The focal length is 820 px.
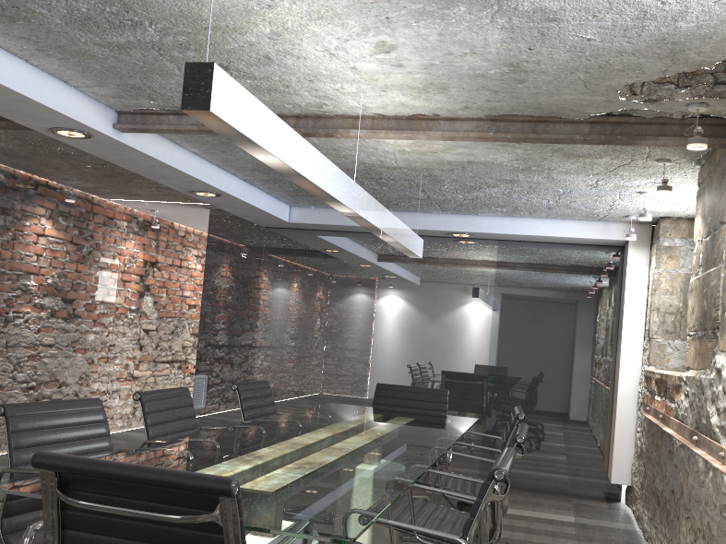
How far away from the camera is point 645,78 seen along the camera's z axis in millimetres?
2993

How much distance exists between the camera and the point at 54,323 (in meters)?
5.20

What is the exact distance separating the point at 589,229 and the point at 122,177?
3.50 m

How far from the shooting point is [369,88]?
133 inches

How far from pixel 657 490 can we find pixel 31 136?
4.21 metres

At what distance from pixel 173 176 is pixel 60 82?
1.45 metres

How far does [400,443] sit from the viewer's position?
3.34 m

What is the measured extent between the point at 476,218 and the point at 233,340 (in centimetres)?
242

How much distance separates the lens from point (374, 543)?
12.8 ft

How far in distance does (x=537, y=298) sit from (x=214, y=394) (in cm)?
294

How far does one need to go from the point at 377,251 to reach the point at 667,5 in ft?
15.6

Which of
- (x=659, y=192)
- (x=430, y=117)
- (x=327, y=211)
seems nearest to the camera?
(x=430, y=117)

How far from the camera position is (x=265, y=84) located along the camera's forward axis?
344 cm

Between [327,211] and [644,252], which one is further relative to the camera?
[327,211]

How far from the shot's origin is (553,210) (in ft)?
19.6

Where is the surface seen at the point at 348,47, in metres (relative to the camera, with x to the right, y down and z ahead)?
(-0.05, -0.79, 2.91)

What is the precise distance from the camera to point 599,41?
8.79 ft

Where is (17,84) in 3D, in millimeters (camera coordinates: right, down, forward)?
(-1412, -766, 3347)

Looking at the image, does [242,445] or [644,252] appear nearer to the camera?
[242,445]

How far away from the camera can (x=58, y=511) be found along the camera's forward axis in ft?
5.88

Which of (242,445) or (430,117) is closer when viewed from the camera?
(242,445)

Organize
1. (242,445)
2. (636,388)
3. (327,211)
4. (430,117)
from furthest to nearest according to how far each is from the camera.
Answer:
(327,211) → (636,388) → (430,117) → (242,445)

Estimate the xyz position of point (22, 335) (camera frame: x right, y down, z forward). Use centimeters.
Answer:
(-205, 38, 489)
